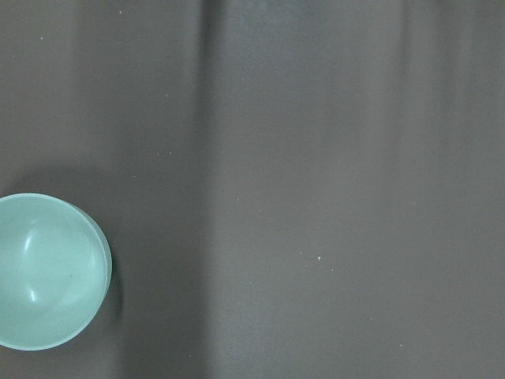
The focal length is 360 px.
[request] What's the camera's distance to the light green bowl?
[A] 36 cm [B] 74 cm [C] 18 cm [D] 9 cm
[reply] A
